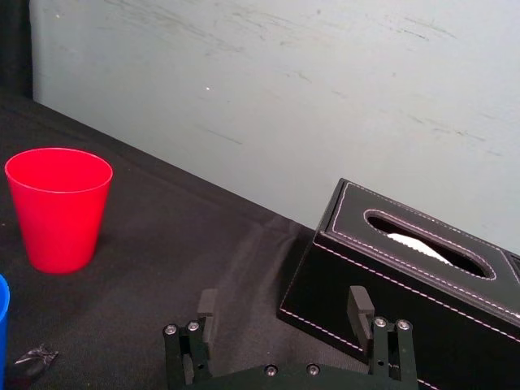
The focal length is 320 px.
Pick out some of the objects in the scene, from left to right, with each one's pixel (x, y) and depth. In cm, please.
- black plastic wrapper: [33, 364], 18.8 cm
- red plastic cup: [59, 195], 19.8 cm
- white tissue: [413, 243], 28.2 cm
- black leather tissue box: [459, 291], 22.0 cm

